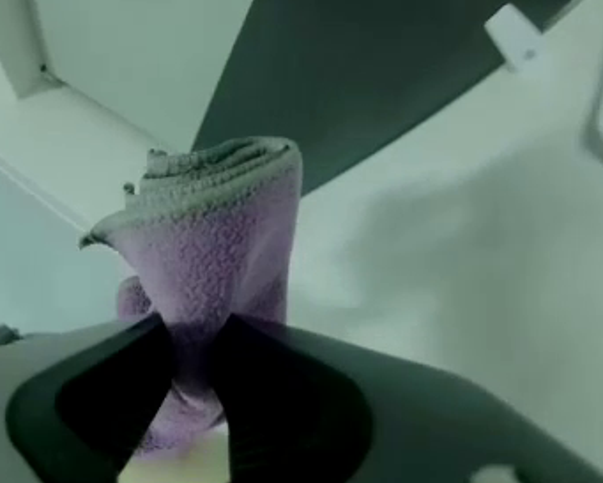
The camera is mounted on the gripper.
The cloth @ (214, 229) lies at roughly 81 mm from the camera.
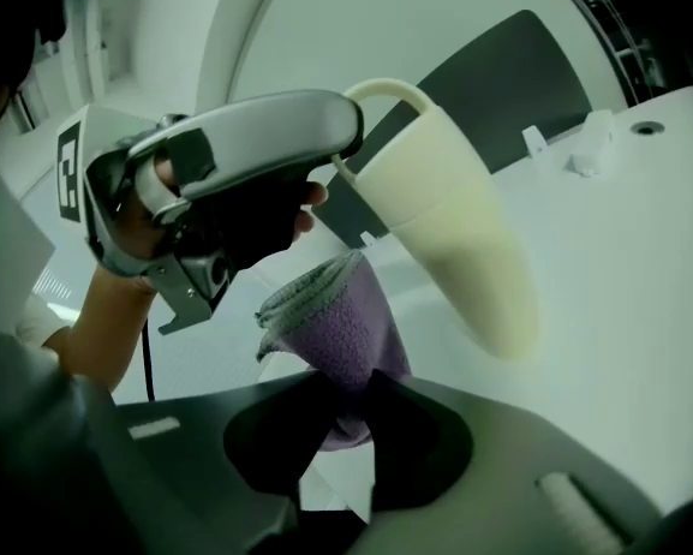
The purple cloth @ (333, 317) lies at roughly 86 mm from the camera.
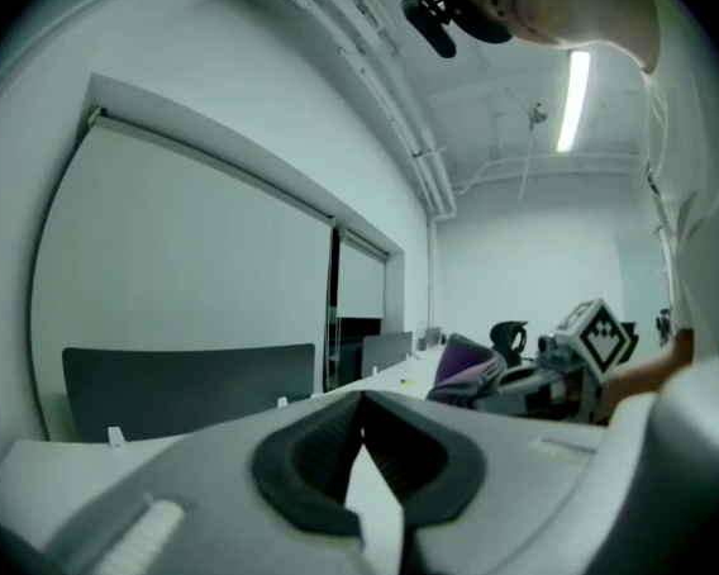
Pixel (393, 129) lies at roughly 1927 mm from the camera.
